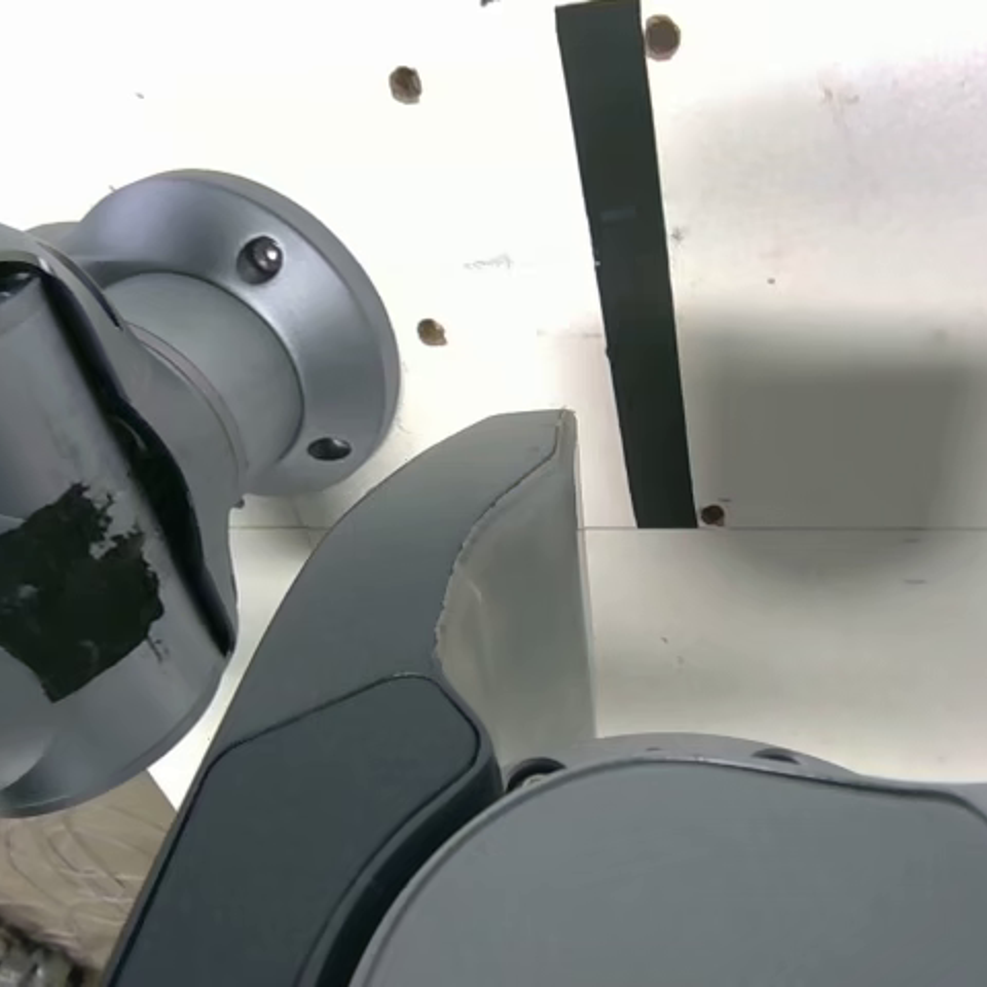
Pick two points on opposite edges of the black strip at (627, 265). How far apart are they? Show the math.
Actual size ≈ 2.0 cm
Edge pixels: (595, 269), (669, 261)
Size in the image = √((669 - 595)² + (269 - 261)²) = 74 px
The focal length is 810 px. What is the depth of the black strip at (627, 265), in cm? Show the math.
Depth = focal length · actual size / size in the image = 810 · 2.0 / 74 = 21.9 cm
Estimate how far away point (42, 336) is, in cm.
14.8
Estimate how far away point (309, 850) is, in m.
0.062
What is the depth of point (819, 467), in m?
0.238
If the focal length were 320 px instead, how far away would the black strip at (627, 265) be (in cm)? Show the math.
Depth = focal length · actual size / size in the image = 320 · 2.0 / 74 = 8.6 cm
